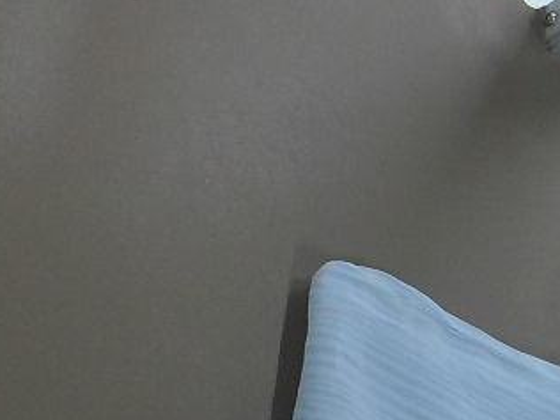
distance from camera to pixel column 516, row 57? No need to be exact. about 50 cm
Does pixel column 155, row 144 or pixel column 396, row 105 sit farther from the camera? pixel column 396, row 105
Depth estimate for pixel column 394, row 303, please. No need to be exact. about 39 cm
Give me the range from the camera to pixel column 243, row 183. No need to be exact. about 37 cm
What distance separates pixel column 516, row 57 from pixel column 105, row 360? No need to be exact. about 31 cm
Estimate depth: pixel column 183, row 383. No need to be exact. about 32 cm
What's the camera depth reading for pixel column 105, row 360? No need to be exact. about 31 cm
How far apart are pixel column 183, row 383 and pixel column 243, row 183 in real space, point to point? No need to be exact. about 9 cm
